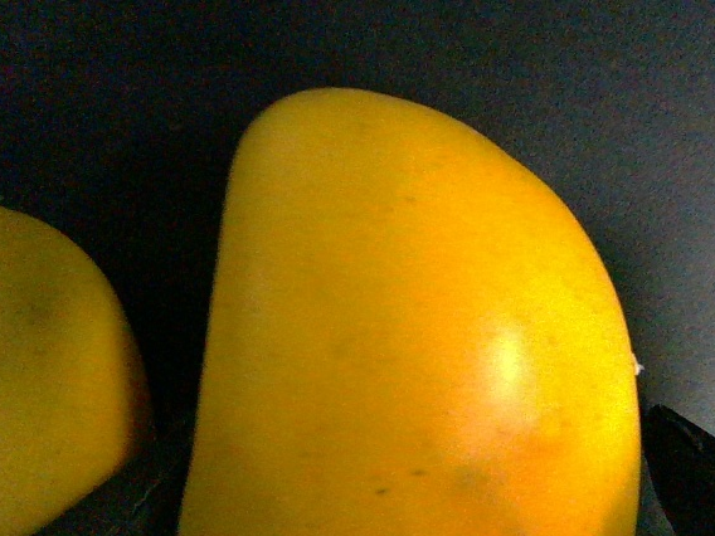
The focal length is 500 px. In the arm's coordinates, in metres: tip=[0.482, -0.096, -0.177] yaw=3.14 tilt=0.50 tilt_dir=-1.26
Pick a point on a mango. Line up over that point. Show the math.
Mango: pixel (408, 365)
Spot straight below the gripper: (434, 420)
Offset right in the picture ≈ 0.000 m
Offset up in the picture ≈ 0.018 m
Picture right, in the arm's axes = (cos(yaw), sin(yaw)) = (cos(3.14), sin(3.14)) = (-1.000, 0.002)
Picture up, in the arm's axes = (-sin(yaw), cos(yaw)) = (-0.002, -1.000)
Move = offset right * picture right + offset up * picture up = 0.000 * (-1.000, 0.002) + 0.018 * (-0.002, -1.000) = (0.000, -0.018) m
New position = tip + move = (0.482, -0.096) + (0.000, -0.018) = (0.482, -0.114) m
Length of the move = sqrt(0.000^2 + (-0.018)^2) = 0.018 m
Already lined up (within 0.02 m)? 0.018 < 0.02, so yes
